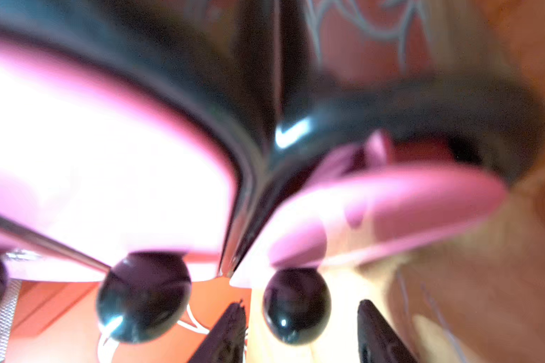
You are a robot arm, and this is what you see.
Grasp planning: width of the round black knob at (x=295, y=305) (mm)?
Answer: It's about 25 mm across.
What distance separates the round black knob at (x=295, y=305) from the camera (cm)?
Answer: Roughly 8.0 cm.
